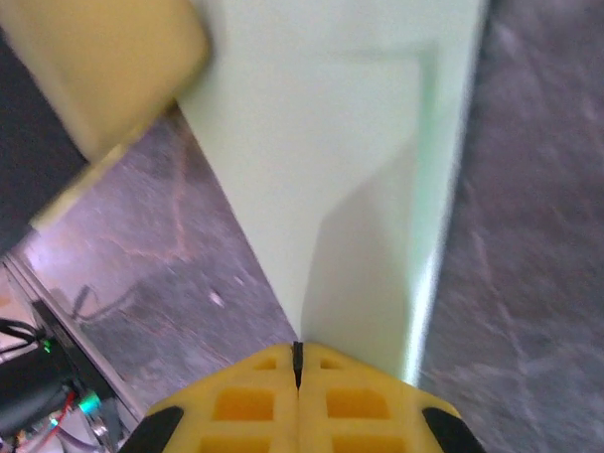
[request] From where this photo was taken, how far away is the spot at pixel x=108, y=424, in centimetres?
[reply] Depth: 31.8 centimetres.
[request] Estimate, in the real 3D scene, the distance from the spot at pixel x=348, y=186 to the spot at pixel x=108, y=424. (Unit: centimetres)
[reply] I'd say 34.0 centimetres.
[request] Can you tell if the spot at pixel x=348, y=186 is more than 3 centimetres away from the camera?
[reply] Yes
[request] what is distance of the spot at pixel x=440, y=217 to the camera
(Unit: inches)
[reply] It's about 2.6 inches away.
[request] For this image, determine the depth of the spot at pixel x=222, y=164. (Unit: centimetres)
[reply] About 10.5 centimetres.
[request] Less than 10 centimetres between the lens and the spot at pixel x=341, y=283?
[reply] Yes
